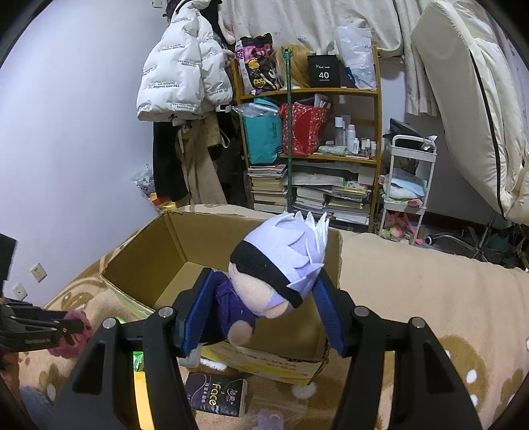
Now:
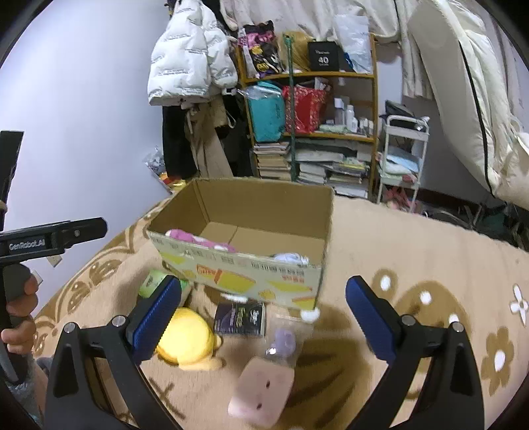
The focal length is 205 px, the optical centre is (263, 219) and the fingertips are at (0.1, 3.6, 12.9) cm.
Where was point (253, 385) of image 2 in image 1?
out of view
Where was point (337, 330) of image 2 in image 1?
[336, 407]
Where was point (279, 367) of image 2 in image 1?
out of view
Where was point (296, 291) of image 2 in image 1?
[285, 374]
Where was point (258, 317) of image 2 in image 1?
[236, 397]
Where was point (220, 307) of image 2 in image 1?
[190, 378]
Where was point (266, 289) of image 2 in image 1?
[247, 365]
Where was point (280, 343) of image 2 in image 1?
[264, 427]
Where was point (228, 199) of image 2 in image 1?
[209, 239]
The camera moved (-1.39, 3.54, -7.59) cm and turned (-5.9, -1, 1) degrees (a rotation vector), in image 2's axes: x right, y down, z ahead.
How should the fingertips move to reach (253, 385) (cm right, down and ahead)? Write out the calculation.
In image 1: out of view, so can't triangulate
Depth by eye ≈ 15.2 cm
Right of the camera ≈ -1.0 cm
Down from the camera ≈ 16.3 cm
From the fingertips = (right, down, depth) − fingertips = (-1.0, 16.3, 15.2) − (0.1, 3.6, 12.9) = (-1.1, 12.7, 2.3) cm
Is that point where the fingertips would close? no
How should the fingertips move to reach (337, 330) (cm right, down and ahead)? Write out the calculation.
In image 1: (336, 407)
Lens distortion: too large to triangulate
Depth by eye ≈ 22.6 cm
Right of the camera ≈ 9.7 cm
Down from the camera ≈ 14.6 cm
From the fingertips = (right, down, depth) − fingertips = (9.7, 14.6, 22.6) − (0.1, 3.6, 12.9) = (9.6, 11.0, 9.7) cm
Is that point where the fingertips would close? no
